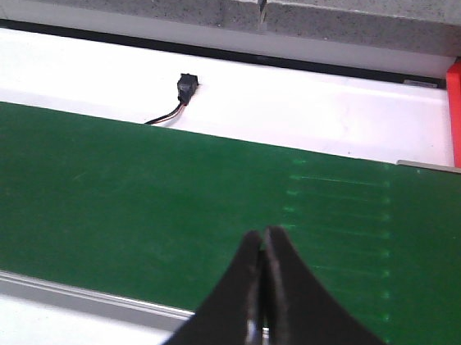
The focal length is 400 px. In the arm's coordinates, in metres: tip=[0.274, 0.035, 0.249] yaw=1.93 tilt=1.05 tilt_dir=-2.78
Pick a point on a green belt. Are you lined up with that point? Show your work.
Green belt: pixel (165, 194)
Going straight down, the gripper lands: below the picture
Gap right in the picture: about -0.081 m
Gap up in the picture: about 0.130 m
Picture right, in the arm's axes = (cos(yaw), sin(yaw)) = (cos(1.93), sin(1.93)) = (-0.352, 0.936)
Picture up, in the arm's axes = (-sin(yaw), cos(yaw)) = (-0.936, -0.352)
Move = gap right * picture right + gap up * picture up = -0.081 * (-0.352, 0.936) + 0.130 * (-0.936, -0.352) = (-0.093, -0.122) m
Goal = tip + move = (0.274, 0.035) + (-0.093, -0.122) = (0.181, -0.087) m
Length of the move = sqrt((-0.093)^2 + (-0.122)^2) = 0.153 m
Lined up (within 0.02 m)? 0.153 >= 0.02, so no
